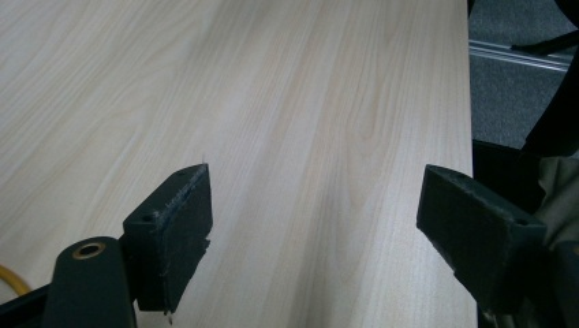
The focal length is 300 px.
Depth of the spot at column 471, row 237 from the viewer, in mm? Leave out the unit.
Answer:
76
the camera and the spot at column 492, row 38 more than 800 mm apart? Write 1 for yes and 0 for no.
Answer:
1
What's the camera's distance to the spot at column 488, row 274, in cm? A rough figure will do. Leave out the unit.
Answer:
7
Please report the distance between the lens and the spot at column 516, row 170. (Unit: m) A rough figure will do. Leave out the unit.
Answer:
0.38
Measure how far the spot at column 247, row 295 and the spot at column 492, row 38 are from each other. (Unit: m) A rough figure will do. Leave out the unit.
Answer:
1.47
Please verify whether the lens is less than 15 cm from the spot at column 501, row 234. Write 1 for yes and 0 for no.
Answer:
1
